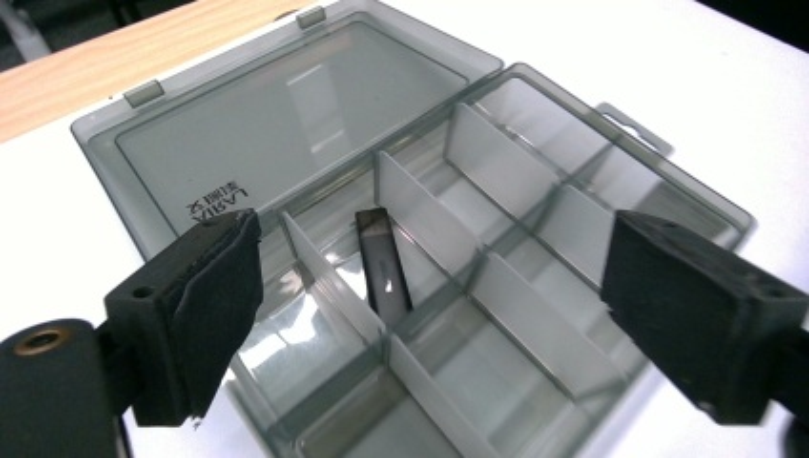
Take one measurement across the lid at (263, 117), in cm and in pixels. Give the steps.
Actual span ≈ 20.4 cm
Edge pixels: (108, 188), (445, 36)
Span in pixels = √((445 - 108)² + (188 - 36)²) = 370 px
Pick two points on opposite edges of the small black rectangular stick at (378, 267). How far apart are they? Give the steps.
Actual span ≈ 1.6 cm
Edge pixels: (365, 271), (400, 262)
Span in pixels = √((400 - 365)² + (271 - 262)²) = 36 px
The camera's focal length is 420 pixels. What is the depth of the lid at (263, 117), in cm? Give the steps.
Depth = focal length · actual span / span in pixels = 420 · 20.4 / 370 = 23.2 cm
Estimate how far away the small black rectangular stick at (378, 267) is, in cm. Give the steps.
Depth = focal length · actual span / span in pixels = 420 · 1.6 / 36 = 18.7 cm
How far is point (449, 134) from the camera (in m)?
0.21
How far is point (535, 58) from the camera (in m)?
0.29
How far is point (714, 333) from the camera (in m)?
0.07
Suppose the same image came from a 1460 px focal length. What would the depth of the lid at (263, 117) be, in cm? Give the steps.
Depth = focal length · actual span / span in pixels = 1460 · 20.4 / 370 = 80.5 cm
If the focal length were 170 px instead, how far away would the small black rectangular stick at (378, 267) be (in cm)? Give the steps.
Depth = focal length · actual span / span in pixels = 170 · 1.6 / 36 = 7.6 cm
